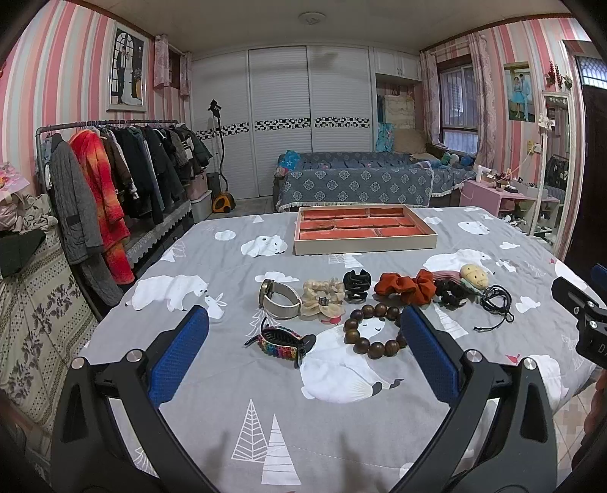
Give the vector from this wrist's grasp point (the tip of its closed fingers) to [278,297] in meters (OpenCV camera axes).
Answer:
(-0.042, 0.059, 0.257)

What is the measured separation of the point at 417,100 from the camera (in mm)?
3248

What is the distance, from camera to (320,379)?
0.238m

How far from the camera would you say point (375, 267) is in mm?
449

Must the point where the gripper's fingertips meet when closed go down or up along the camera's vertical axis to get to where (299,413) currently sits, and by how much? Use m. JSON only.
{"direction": "down", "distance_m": 0.145}

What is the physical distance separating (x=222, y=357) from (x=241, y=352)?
2.6 centimetres

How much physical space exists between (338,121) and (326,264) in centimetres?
356.0

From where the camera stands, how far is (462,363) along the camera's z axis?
0.060 meters

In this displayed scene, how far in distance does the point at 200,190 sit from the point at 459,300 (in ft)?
10.456

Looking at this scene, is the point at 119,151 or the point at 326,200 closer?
the point at 119,151

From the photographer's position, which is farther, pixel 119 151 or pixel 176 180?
pixel 176 180

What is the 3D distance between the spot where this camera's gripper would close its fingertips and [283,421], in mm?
162

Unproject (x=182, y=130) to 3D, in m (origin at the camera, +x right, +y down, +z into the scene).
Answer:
(-1.346, -1.242, 2.153)

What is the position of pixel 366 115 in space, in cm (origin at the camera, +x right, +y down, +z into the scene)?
(103.5, -206.9, 335.6)

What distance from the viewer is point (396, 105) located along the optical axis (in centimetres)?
335.2

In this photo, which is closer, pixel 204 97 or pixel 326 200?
pixel 326 200

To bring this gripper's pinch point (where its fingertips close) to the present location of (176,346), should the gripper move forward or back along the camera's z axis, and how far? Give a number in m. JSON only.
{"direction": "back", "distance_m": 0.055}

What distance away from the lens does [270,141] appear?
347.3 centimetres

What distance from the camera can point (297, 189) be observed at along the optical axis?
5.820ft

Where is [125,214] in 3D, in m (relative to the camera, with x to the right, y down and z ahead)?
(-1.499, -0.227, 1.556)

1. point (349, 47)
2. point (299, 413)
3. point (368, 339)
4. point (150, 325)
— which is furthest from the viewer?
point (349, 47)

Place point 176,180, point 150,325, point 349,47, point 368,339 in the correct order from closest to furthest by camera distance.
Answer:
point 368,339
point 150,325
point 176,180
point 349,47

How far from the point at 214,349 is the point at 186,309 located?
110 millimetres

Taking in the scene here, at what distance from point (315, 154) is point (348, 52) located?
192.6 centimetres

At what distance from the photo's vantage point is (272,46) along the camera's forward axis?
108.08 inches

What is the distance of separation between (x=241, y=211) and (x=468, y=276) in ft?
10.494

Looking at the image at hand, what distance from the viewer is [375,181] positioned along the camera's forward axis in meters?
1.798
